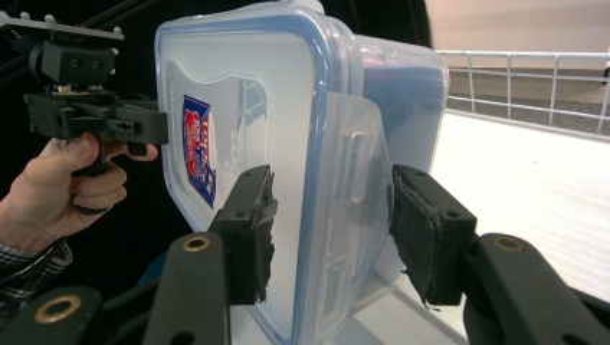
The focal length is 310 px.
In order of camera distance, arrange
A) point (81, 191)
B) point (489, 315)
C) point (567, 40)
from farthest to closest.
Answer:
point (567, 40), point (81, 191), point (489, 315)

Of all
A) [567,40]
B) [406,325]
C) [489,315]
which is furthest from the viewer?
[567,40]

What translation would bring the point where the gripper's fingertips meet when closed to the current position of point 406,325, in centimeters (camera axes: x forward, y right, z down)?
(21.4, 9.8, 15.5)

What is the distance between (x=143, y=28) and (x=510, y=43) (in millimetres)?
1591

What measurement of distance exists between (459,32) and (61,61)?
1.794 m

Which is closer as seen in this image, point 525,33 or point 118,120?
point 118,120

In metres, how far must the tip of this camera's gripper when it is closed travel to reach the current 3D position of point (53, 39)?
0.273

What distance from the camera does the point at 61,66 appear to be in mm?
245

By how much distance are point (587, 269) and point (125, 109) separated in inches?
17.46

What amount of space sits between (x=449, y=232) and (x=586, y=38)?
1803 millimetres

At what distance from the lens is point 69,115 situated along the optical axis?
8.57 inches

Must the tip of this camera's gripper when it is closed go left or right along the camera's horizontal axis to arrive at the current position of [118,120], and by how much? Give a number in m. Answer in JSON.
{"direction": "left", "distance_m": 0.141}

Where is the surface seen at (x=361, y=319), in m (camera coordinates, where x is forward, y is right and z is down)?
(0.350, 0.064, 0.166)

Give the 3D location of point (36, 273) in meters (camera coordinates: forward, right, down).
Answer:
(0.331, -0.286, 0.109)

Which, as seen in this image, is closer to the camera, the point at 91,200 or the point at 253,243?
the point at 253,243

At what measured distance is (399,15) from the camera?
1394 millimetres

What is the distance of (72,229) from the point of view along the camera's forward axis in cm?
31.0

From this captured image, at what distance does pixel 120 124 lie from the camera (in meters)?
0.222

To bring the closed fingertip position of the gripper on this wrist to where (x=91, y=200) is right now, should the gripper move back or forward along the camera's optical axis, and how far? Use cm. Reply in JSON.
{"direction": "forward", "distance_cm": 17.8}

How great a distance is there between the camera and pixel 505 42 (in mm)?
1495

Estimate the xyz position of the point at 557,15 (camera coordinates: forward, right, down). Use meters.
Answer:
(1.322, 1.076, -0.669)

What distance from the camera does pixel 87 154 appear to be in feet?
0.796

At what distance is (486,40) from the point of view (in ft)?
5.060

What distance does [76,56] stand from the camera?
252 mm

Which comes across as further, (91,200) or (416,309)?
(416,309)

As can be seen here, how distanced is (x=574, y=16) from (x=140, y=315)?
182.3cm
